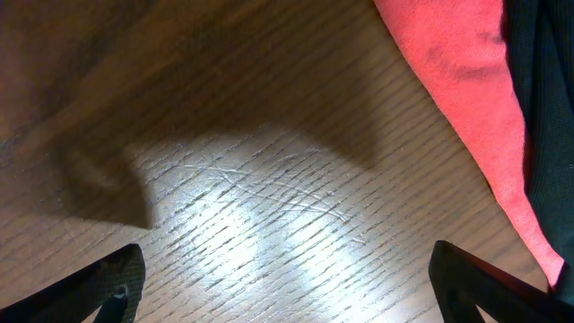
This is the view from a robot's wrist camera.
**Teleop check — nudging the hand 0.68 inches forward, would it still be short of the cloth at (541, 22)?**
yep

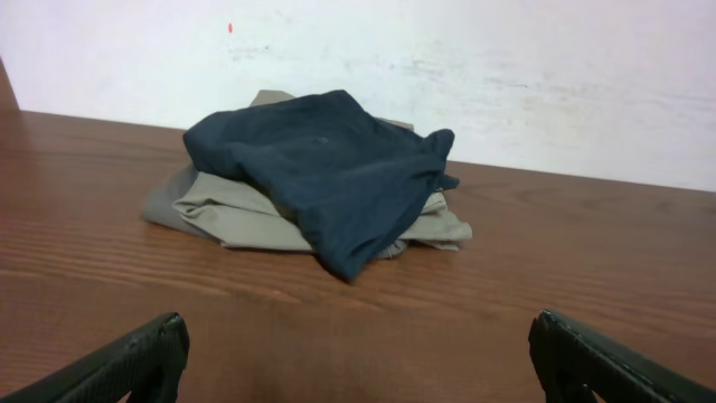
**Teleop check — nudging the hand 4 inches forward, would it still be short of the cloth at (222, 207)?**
yep

